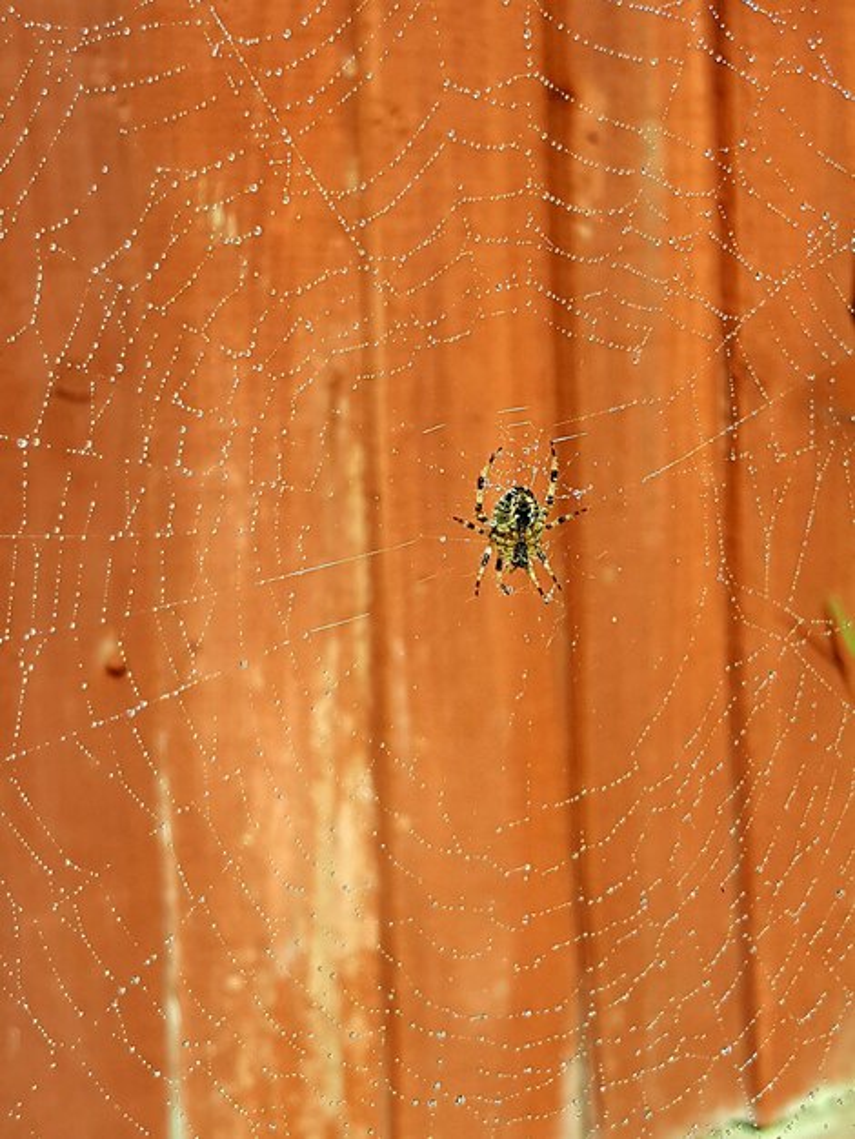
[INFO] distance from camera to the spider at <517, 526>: 371 mm.
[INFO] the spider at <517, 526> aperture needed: 26 mm.
